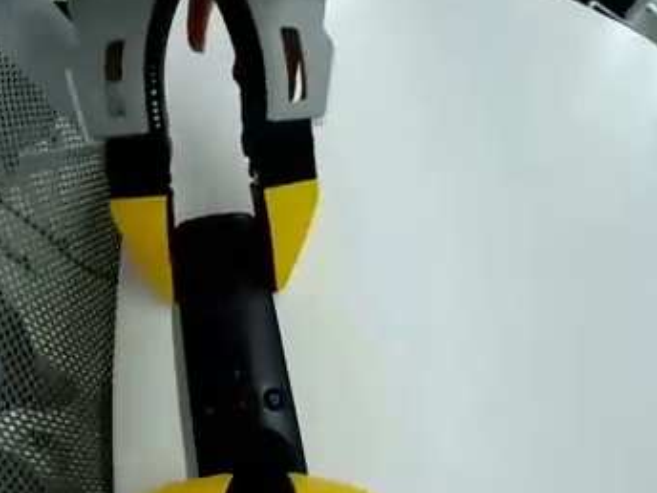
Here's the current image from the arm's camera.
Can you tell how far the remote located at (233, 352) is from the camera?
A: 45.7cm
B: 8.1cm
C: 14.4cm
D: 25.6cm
C: 14.4cm
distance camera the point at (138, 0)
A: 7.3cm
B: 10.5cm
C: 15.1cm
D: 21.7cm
B: 10.5cm
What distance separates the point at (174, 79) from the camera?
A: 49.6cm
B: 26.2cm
B: 26.2cm
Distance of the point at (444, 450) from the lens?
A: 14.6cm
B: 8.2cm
A: 14.6cm
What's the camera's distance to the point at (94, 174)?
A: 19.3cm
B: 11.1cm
A: 19.3cm
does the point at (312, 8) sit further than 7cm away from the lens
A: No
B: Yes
B: Yes
